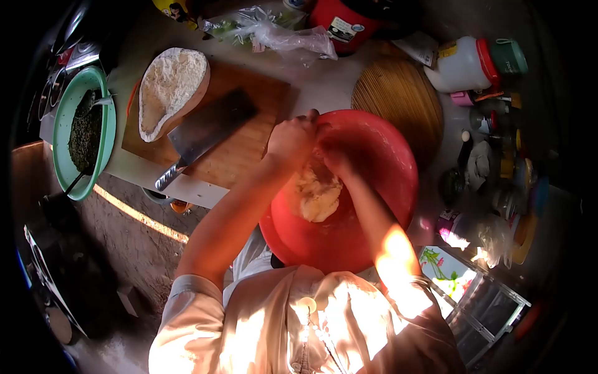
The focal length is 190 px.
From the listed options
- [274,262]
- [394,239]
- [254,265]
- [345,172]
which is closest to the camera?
[394,239]

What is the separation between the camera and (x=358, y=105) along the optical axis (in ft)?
1.480

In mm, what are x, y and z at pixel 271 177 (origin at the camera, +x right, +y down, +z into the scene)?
(-48, -8, 287)

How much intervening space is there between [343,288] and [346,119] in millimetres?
299

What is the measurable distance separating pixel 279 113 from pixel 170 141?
267 mm

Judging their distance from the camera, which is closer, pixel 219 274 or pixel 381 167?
pixel 219 274

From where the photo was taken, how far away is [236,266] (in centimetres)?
52.4

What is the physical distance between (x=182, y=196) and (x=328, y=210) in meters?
0.362

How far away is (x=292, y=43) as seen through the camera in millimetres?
290

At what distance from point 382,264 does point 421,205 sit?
432mm

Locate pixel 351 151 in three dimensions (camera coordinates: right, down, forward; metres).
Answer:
(0.125, -0.081, 0.477)

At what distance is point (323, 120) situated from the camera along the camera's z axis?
32.7 centimetres

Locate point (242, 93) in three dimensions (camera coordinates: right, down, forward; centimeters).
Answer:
(-13.6, -20.2, 38.5)

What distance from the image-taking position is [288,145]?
11.48 inches

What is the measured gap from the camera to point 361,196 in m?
0.341

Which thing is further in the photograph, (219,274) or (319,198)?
(319,198)

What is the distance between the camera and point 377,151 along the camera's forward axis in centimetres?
43.8

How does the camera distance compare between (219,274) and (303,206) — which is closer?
(219,274)

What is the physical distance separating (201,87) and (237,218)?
0.241 meters

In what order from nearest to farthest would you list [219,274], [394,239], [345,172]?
1. [219,274]
2. [394,239]
3. [345,172]

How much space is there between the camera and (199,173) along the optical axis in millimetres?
400

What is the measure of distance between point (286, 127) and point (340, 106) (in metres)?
0.236

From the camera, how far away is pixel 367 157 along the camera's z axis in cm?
47.0
